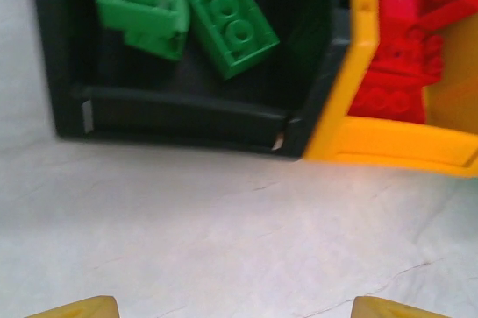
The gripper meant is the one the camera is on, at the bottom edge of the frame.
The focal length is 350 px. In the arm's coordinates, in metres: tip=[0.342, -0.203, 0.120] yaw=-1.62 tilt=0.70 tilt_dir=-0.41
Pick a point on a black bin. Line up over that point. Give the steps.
Black bin: at (176, 115)
Where the gripper would land: (181, 283)
Offset right in the image: about -0.011 m
Offset up in the image: about 0.079 m
Image right, in the arm's axes = (cos(yaw), sin(yaw)) = (cos(-1.62), sin(-1.62)) = (-0.049, -0.999)
Image up, in the arm's axes = (-sin(yaw), cos(yaw)) = (0.999, -0.049)
Move = offset right * image right + offset up * image up = -0.011 * (-0.049, -0.999) + 0.079 * (0.999, -0.049) = (0.079, 0.007) m
Goal = tip + move = (0.342, -0.203) + (0.079, 0.007) = (0.421, -0.196) m
Distance to move = sqrt(0.079^2 + 0.007^2) = 0.079 m
Lined up already (within 0.02 m)? 0.079 >= 0.02, so no
